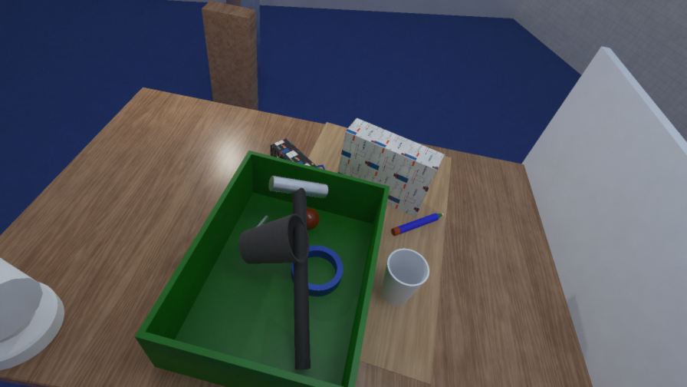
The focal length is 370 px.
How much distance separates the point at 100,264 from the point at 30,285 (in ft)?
0.54

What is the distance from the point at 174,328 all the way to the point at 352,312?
301 millimetres

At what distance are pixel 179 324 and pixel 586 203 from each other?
818 mm

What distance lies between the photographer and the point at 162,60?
2501 mm

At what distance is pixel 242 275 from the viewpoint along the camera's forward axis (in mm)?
705

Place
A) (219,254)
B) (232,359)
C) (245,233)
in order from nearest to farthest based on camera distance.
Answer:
(232,359) < (245,233) < (219,254)

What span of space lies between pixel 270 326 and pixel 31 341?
348mm

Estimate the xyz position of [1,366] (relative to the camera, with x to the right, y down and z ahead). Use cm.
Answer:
(-49.6, 25.1, 54.0)

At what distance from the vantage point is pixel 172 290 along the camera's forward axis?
55.1cm

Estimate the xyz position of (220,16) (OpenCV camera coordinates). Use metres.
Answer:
(-0.575, -0.825, 1.737)

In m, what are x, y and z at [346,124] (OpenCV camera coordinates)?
(0.022, -0.434, 2.325)

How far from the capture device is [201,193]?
32.60 inches

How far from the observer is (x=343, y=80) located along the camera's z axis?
2.67 metres

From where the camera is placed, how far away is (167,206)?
0.79 m

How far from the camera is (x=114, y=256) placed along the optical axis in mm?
697

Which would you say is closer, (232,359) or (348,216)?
(232,359)

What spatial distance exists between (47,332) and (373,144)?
0.65 meters

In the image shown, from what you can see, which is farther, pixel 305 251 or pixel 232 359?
pixel 305 251

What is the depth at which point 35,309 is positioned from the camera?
54.2 centimetres

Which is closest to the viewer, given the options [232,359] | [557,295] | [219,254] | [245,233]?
[232,359]

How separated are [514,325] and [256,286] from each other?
50.2 cm

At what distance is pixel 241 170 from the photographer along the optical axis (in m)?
0.73

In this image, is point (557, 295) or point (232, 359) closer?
point (232, 359)
